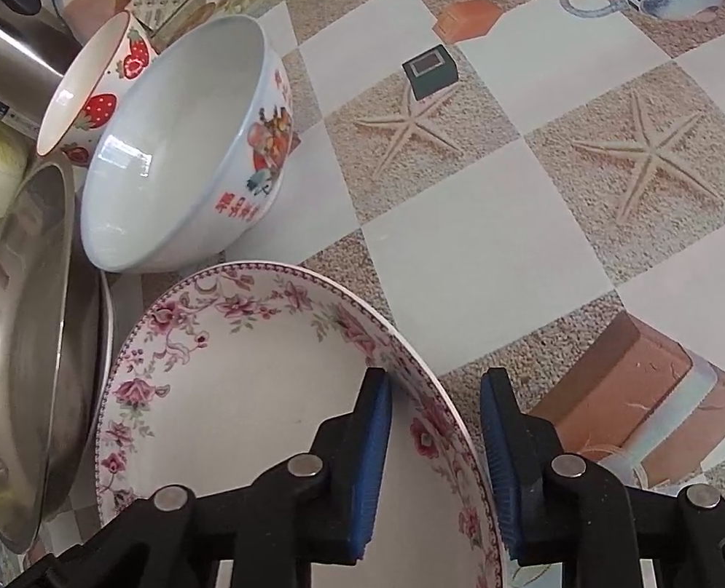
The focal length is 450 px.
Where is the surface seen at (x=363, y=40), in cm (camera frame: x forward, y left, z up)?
(18.9, 0.3, 12.0)

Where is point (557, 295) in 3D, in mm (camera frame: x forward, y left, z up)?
(122, -57, -1)

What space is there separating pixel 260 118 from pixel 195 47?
0.085 m

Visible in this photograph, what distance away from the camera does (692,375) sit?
0.098 metres

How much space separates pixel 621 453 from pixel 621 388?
1.9cm

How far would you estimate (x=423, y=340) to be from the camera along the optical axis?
0.459ft

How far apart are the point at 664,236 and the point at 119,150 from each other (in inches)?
9.04

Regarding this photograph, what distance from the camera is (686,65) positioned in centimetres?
11.2

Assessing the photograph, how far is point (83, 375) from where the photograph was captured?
162 mm

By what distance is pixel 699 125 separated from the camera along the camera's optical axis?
0.107 meters

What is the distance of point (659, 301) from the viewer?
0.106 m

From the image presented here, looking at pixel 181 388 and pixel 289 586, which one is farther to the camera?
pixel 181 388

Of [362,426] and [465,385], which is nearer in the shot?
[362,426]

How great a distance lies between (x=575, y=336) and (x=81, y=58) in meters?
0.372

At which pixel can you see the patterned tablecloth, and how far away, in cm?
[569, 202], 12.5 cm

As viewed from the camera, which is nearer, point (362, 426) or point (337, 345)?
point (362, 426)

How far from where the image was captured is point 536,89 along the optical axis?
0.460 feet

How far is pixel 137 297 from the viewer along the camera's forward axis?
225 mm
